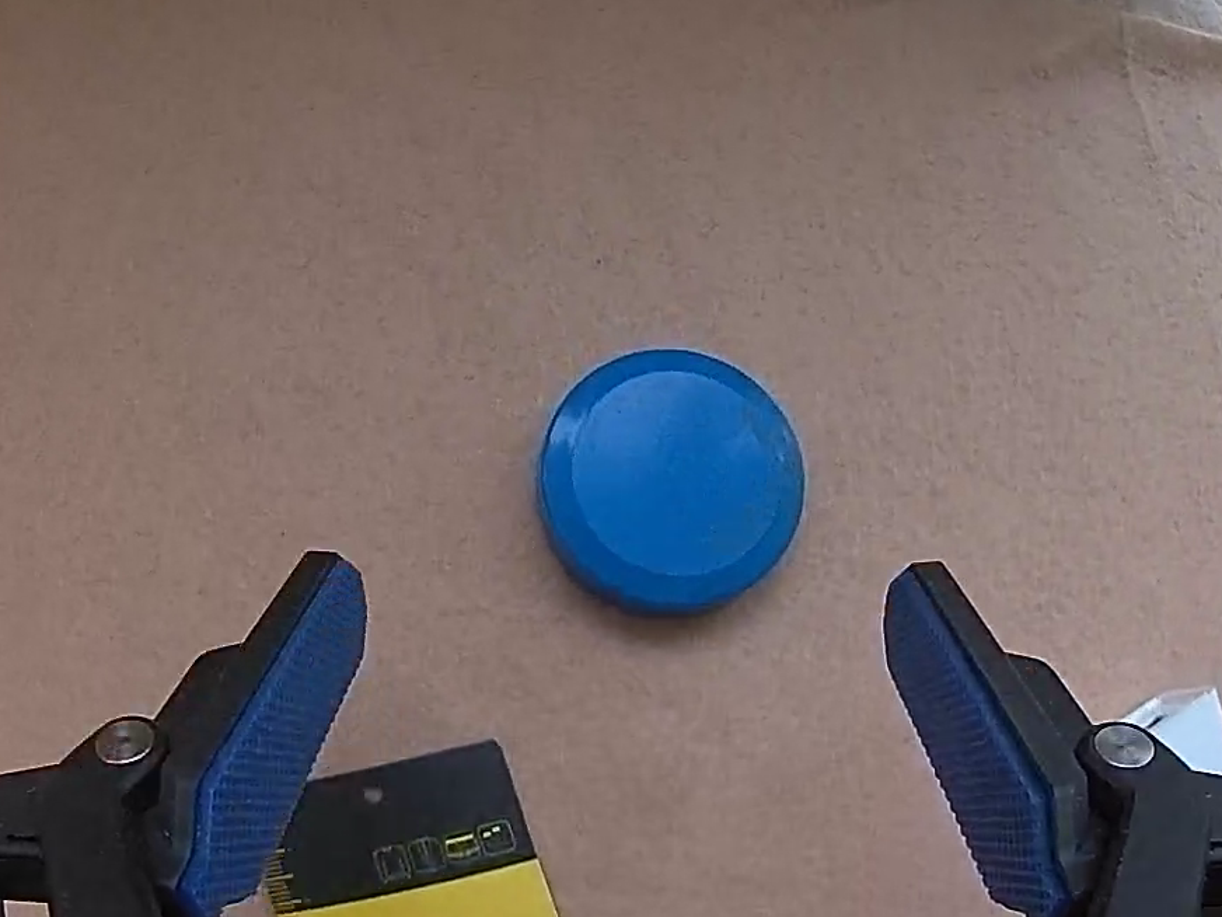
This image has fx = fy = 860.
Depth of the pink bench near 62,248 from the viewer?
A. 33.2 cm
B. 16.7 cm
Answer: B
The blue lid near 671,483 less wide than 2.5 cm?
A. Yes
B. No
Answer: B
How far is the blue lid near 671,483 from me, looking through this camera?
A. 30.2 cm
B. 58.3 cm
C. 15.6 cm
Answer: C
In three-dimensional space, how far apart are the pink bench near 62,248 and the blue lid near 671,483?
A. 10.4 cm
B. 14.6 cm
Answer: B
